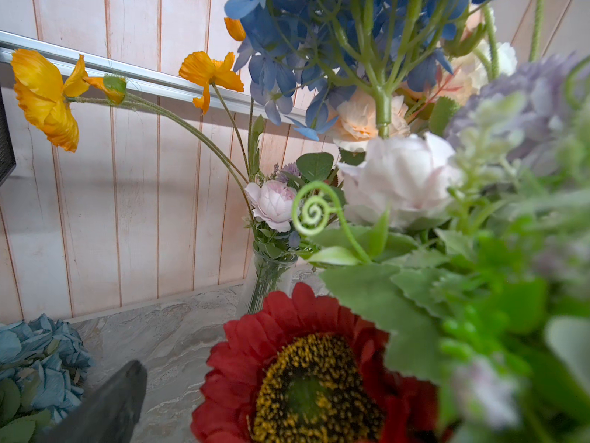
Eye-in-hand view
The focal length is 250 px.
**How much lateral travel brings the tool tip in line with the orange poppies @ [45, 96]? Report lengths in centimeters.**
Roughly 15.7 centimeters left for the orange poppies @ [45, 96].

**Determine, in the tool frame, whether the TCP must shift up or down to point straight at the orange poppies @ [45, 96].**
In the gripper's frame, the vertical direction toward the orange poppies @ [45, 96] is up.

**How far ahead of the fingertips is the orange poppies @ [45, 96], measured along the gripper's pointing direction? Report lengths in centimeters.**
14.1 centimeters.

